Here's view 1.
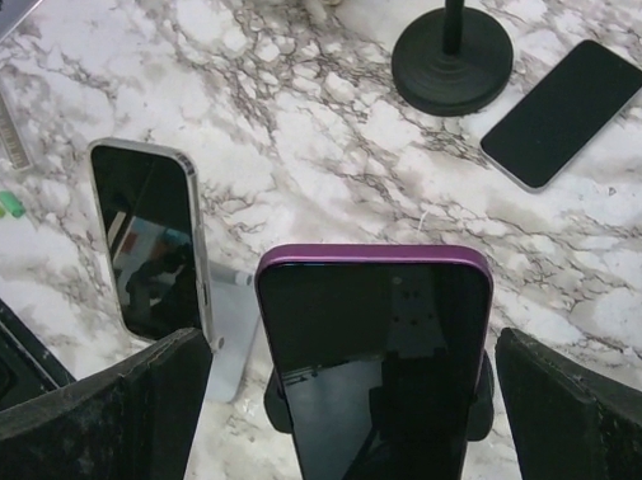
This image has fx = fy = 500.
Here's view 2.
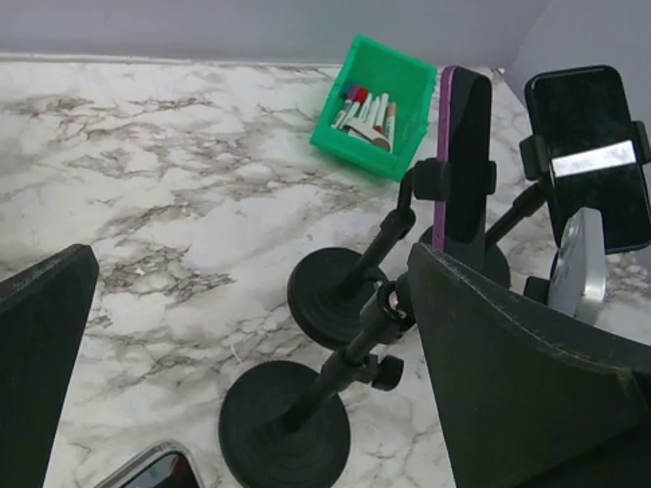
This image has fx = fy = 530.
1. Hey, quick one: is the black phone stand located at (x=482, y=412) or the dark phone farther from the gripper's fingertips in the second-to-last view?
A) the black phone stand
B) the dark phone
B)
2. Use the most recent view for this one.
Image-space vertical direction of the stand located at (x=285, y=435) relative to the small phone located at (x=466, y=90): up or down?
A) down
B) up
A)
